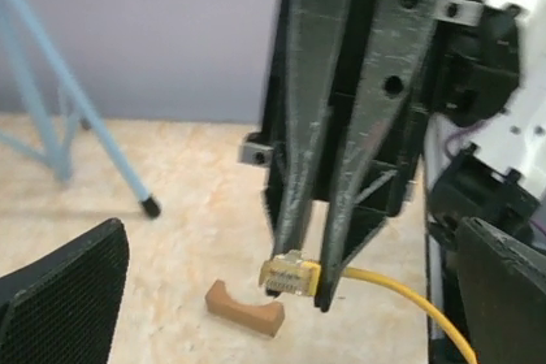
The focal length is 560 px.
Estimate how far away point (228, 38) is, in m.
0.795
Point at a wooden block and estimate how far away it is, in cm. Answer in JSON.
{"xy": [258, 316], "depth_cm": 53.4}
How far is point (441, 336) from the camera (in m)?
0.531
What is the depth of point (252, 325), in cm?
54.4
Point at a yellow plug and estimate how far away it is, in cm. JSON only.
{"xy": [289, 273], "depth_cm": 17.0}
